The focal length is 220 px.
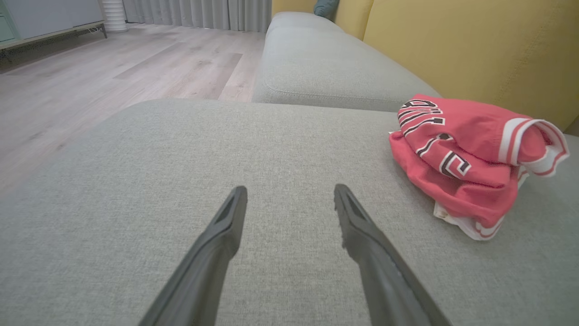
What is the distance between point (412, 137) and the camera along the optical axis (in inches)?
9.00

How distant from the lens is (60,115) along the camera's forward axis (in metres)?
0.99

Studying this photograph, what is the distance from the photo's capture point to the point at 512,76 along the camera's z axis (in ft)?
1.66

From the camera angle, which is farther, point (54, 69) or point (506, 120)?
point (54, 69)

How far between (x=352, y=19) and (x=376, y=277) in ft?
6.38

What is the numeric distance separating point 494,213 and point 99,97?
163.8cm

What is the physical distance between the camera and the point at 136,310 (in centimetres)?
13.7

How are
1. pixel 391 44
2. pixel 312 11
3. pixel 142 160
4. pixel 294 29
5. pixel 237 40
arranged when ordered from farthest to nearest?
pixel 237 40 > pixel 312 11 > pixel 294 29 > pixel 391 44 > pixel 142 160

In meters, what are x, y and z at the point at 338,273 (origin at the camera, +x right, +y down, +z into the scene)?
(0.036, 0.075, 0.164)

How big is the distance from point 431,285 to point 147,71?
1941 millimetres

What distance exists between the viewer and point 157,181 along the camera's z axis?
0.22 m

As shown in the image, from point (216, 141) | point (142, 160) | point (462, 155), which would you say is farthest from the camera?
point (216, 141)

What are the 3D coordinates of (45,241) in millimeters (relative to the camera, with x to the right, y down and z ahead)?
(-196, 55, 166)

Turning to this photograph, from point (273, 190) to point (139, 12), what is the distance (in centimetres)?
410.1

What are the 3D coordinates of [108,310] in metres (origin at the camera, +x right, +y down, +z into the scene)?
(-0.117, 0.089, 0.136)

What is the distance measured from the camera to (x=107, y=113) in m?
1.04

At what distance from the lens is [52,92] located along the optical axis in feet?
3.87

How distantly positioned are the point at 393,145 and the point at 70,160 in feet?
1.22

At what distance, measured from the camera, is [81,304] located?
0.446ft

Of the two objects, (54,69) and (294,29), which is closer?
(294,29)

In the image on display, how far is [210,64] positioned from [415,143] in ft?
6.35

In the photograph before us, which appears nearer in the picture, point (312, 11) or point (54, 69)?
point (54, 69)

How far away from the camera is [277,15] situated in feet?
6.92
